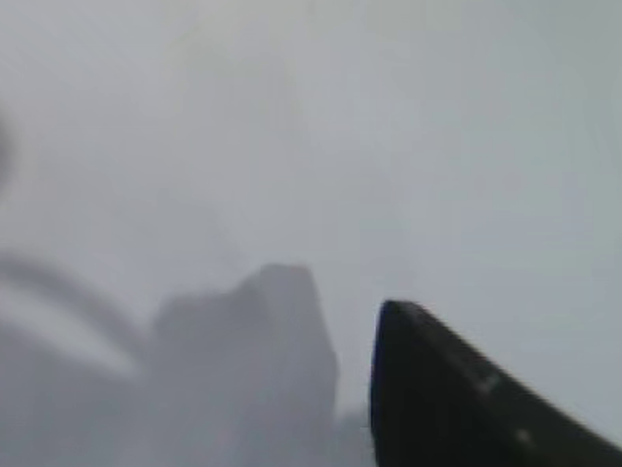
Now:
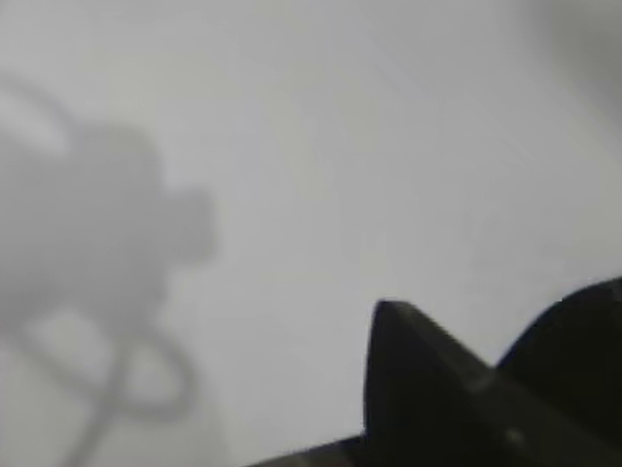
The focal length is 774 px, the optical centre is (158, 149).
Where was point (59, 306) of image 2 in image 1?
out of view
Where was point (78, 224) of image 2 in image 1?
out of view
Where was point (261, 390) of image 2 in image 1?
out of view
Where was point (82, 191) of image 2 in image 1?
out of view
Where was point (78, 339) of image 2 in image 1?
out of view
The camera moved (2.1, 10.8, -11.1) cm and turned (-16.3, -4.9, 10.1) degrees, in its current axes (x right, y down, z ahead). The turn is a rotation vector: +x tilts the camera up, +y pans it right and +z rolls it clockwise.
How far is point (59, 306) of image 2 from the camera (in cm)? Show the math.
In image 1: out of view, so can't triangulate
Estimated depth ~ 23.1 cm
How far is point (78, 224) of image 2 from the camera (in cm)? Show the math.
In image 1: out of view, so can't triangulate
Estimated depth ~ 23.4 cm
